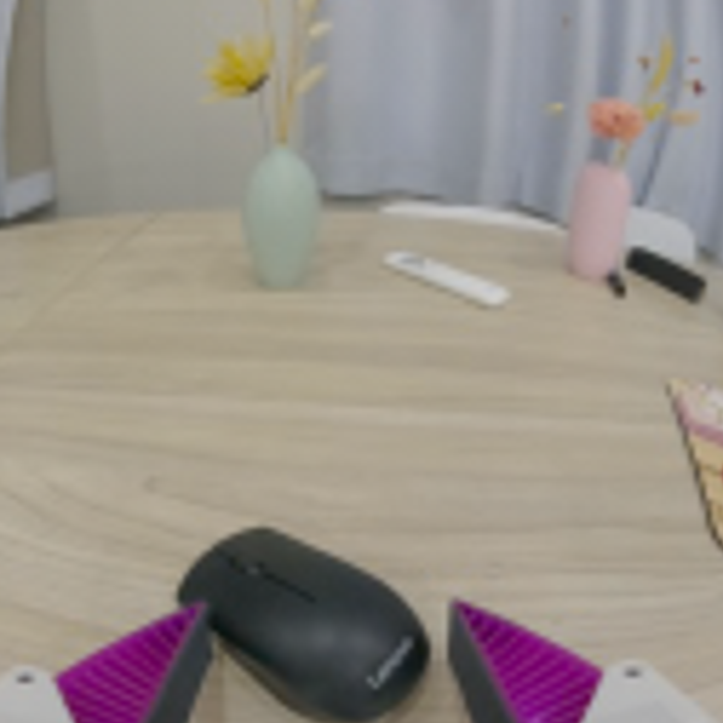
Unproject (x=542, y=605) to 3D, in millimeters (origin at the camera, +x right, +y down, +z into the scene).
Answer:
(86, 110, 203)

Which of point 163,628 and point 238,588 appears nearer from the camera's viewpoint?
point 163,628

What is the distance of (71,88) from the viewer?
3.071 feet

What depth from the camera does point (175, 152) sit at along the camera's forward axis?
106.4cm

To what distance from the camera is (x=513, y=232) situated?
735 millimetres

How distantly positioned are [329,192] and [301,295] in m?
0.698

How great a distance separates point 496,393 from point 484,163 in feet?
2.535

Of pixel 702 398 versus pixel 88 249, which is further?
pixel 88 249

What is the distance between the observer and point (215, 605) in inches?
6.64

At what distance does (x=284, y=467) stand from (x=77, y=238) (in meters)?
0.587

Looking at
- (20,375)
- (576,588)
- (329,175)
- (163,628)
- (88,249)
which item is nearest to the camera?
(163,628)

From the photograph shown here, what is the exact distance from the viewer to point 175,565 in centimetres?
21.0

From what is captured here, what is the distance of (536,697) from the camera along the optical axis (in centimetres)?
9.1

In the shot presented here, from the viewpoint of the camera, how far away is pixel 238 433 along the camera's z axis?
29.6cm

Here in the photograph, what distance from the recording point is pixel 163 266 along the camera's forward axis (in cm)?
53.2

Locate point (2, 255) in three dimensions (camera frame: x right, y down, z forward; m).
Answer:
(-0.539, -0.182, 0.610)

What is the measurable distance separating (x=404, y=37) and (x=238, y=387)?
0.944m

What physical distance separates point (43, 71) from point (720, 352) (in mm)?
1415

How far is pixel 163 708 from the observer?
0.088 meters

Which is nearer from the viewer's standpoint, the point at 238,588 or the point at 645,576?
the point at 238,588

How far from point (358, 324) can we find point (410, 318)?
1.90 inches

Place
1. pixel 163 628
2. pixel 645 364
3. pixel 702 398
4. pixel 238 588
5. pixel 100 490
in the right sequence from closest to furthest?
1. pixel 163 628
2. pixel 238 588
3. pixel 100 490
4. pixel 702 398
5. pixel 645 364

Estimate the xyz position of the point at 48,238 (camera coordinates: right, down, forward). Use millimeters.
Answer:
(-481, -209, 659)
